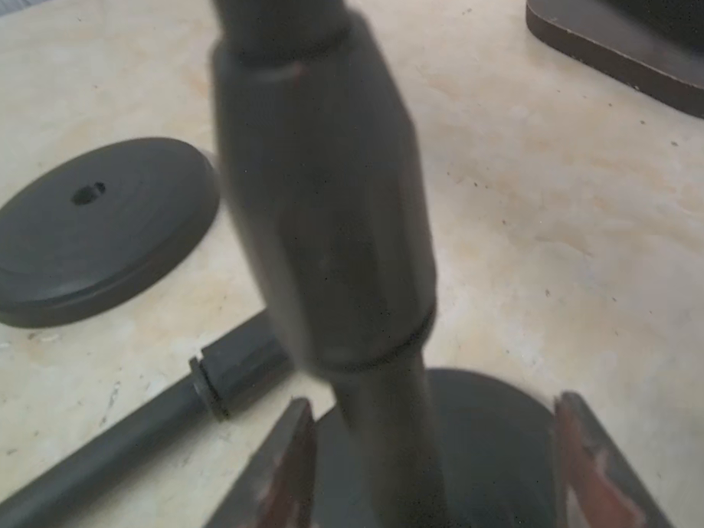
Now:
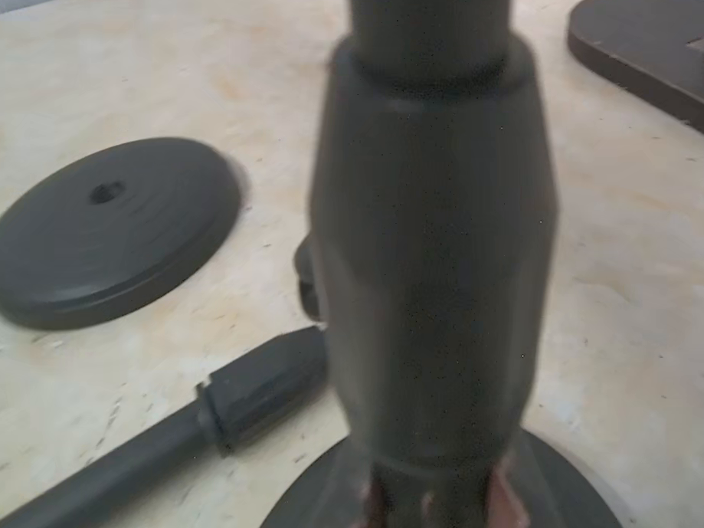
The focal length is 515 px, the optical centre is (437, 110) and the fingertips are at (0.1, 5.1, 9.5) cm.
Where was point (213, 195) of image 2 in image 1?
[192, 189]
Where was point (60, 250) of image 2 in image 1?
[47, 251]
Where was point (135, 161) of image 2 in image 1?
[114, 162]
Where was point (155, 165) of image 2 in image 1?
[134, 165]
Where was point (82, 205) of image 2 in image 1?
[65, 208]
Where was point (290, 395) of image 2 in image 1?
[278, 360]
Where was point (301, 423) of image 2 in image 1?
[290, 386]
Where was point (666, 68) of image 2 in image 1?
[616, 39]
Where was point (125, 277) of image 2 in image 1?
[113, 271]
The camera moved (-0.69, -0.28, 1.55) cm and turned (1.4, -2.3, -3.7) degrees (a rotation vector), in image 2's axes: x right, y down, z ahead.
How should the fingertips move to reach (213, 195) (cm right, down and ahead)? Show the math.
In image 1: (192, 189)
Lens distortion: small
Corrected for the turn = (192, 189) rotated by (-1.4, 2.3, 3.7) degrees = (211, 185)
Disparity in y = 185 - 195 = -10 px
Pixels from centre = 185 - 110 = 75 px
Depth = (focal length * move down - pixels from centre * move ahead) / disparity = (515 * (-0.28) - 75 * 1.55) / (-10) = (-144.2 - 116.25) / (-10) = -260.45 / (-10) = 26.0 cm
Right of the camera ~ -11.3 cm
Down from the camera ~ 4.0 cm
Offset = (right, down, depth) - fingertips = (-11.3, 4.0, 26.0) - (0.1, 5.1, 9.5) = (-11.4, -1.1, 16.5) cm
Would the fingertips close on that exact spot? no
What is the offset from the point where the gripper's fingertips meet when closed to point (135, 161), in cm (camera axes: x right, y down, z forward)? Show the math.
In image 1: (114, 162)
Lens distortion: small
Corrected for the turn = (114, 162) rotated by (-1.4, 2.3, 3.7) degrees = (138, 153)
Disparity in y = 153 - 161 = -8 px, too small to triangulate
Depth ~ 27.1 cm
Right of the camera ~ -15.9 cm
Down from the camera ~ 2.4 cm
Offset = (right, down, depth) - fingertips = (-15.9, 2.4, 27.1) - (0.1, 5.1, 9.5) = (-16.0, -2.7, 17.6) cm
Would the fingertips close on that exact spot? no
